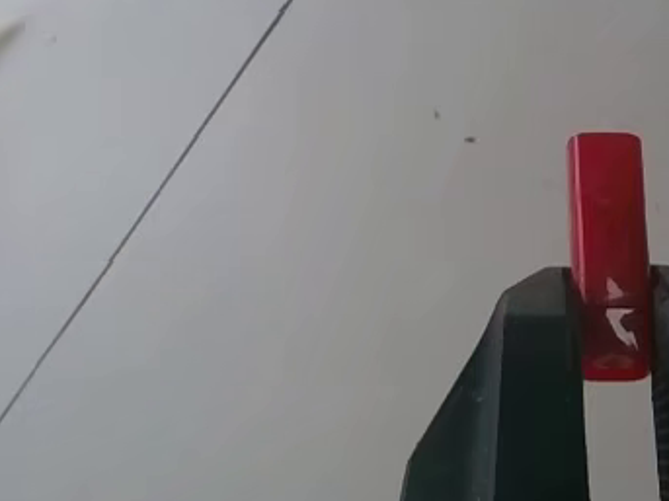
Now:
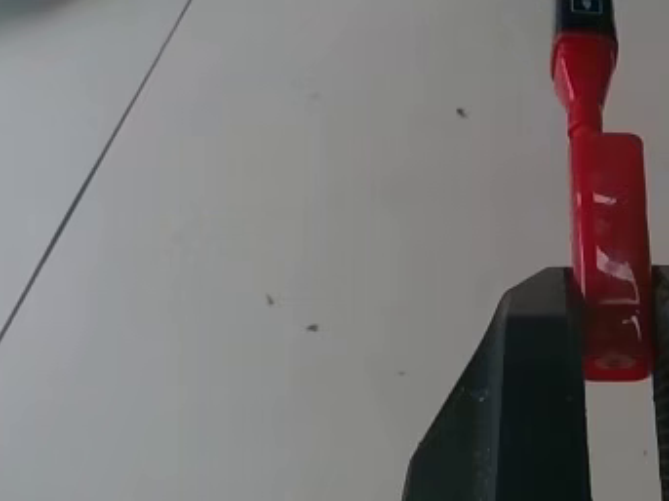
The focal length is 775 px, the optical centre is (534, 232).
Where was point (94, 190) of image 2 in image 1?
[289, 12]
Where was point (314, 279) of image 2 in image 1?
[472, 104]
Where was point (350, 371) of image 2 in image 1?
[493, 177]
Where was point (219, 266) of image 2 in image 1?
[391, 84]
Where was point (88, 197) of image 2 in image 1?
[284, 18]
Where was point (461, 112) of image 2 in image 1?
out of view
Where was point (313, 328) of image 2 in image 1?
[466, 141]
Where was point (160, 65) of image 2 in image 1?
out of view
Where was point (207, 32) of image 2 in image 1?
out of view
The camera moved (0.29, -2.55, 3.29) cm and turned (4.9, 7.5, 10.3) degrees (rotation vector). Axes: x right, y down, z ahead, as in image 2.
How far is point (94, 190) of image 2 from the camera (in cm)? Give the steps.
Match in image 1: (289, 12)
Lens distortion: small
Without the rotation = (289, 12) rotated by (-4.9, -7.5, -10.3) degrees = (147, 130)
Parallax in y = 130 - 190 = -60 px
Pixels from centre = 130 - 232 = -102 px
Depth = (focal length * move down - pixels from centre * move ahead) / parallax = (775 * (-2.55) - (-102) * 3.29) / (-60) = (-1976.25 - (-335.58)) / (-60) = -1640.67 / (-60) = 27.3 cm
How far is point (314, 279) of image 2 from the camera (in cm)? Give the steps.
Match in image 1: (472, 104)
Lens distortion: small
Without the rotation = (472, 104) rotated by (-4.9, -7.5, -10.3) degrees = (353, 191)
Parallax in y = 191 - 279 = -88 px
Pixels from centre = 191 - 232 = -41 px
Depth = (focal length * move down - pixels from centre * move ahead) / parallax = (775 * (-2.55) - (-41) * 3.29) / (-88) = (-1976.25 - (-134.89)) / (-88) = -1841.36 / (-88) = 20.9 cm
